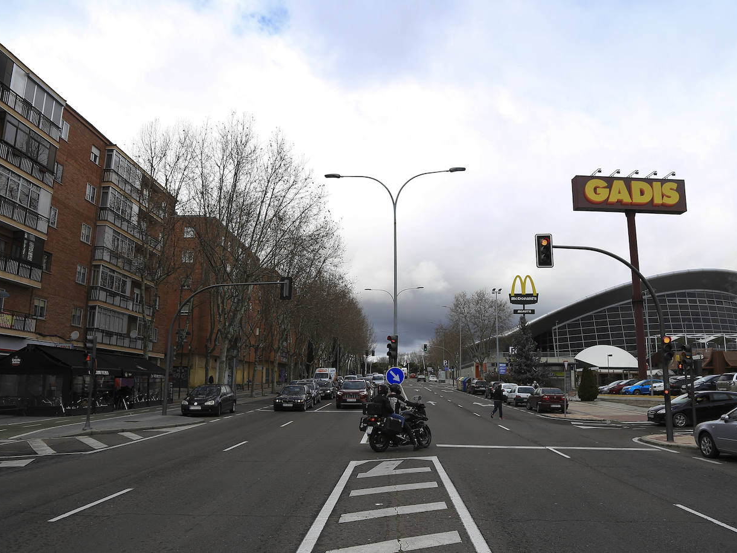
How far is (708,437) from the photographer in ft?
44.8

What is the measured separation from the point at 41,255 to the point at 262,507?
29572 millimetres

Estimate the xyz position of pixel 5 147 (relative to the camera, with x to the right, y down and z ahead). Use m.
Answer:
(-19.46, -6.94, 28.05)

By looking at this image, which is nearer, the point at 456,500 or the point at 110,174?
the point at 456,500

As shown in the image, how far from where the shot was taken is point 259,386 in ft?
227

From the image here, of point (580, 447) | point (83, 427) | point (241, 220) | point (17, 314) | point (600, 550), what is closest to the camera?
point (600, 550)

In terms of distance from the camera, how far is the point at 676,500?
27.4 ft

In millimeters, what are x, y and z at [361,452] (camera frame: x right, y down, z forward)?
(-171, 4520, 13460)

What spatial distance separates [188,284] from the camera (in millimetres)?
34310

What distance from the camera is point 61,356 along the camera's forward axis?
2617cm

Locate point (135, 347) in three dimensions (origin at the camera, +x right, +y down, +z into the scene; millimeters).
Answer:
(-19048, 5801, 42789)

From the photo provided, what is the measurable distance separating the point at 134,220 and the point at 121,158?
5.07 meters

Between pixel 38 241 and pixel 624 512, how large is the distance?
33.0 metres

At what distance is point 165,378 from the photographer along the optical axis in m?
25.3

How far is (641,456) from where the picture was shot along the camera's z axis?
45.2 ft

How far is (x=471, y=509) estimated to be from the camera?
7.44m

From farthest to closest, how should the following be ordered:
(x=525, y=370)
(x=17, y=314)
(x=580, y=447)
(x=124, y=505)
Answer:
1. (x=525, y=370)
2. (x=17, y=314)
3. (x=580, y=447)
4. (x=124, y=505)

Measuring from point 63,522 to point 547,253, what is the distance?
14794mm

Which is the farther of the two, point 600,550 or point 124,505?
point 124,505

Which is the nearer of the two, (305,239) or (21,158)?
(21,158)

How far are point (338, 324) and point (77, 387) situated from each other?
3670cm

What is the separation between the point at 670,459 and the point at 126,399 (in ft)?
88.9

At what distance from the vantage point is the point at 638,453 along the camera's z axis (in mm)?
14404
